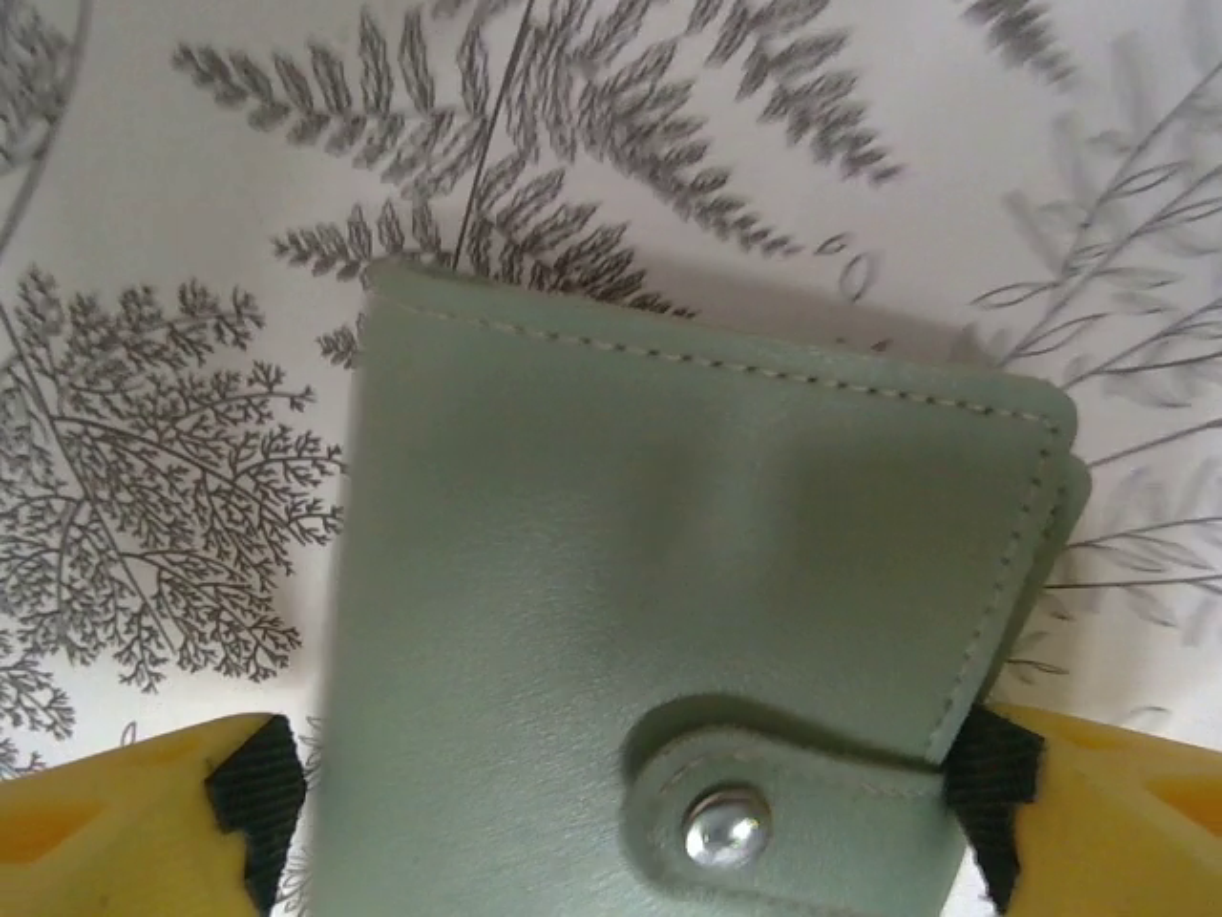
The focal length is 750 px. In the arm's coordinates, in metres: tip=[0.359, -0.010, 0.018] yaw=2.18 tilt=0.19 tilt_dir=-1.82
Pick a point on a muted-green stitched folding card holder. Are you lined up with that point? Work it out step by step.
Muted-green stitched folding card holder: at (669, 575)
Where the gripper would land: (626, 742)
Gap right in the image ≈ 0.006 m
Gap up in the image ≈ 0.026 m
Image right, in the arm's axes = (cos(yaw), sin(yaw)) = (cos(2.18), sin(2.18)) = (-0.572, 0.820)
Image up, in the arm's axes = (-sin(yaw), cos(yaw)) = (-0.820, -0.572)
Move = gap right × image right + gap up × image up = 0.006 × (-0.572, 0.820) + 0.026 × (-0.820, -0.572) = (-0.025, -0.010) m
Target = tip + move = (0.359, -0.010) + (-0.025, -0.010) = (0.334, -0.020) m
Distance to move = √((-0.025)² + (-0.010)²) = 0.027 m
Lined up (within 0.02 m)? 0.027 ≥ 0.02, so no
